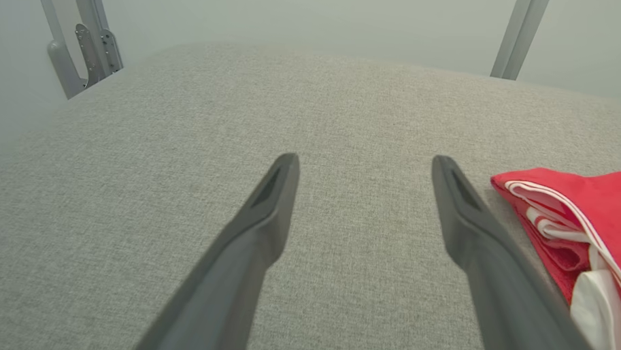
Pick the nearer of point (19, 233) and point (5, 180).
Point (19, 233).

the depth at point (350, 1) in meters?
0.709 meters.

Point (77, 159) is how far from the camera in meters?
0.288 meters.

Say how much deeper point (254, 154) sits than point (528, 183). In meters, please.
0.075 meters.

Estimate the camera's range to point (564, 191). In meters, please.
0.201 meters.

